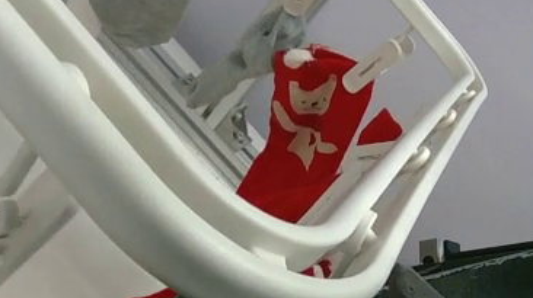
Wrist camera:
Is the gripper more to the left than the frame bar at [195, 250] is? True or false?
Answer:
false
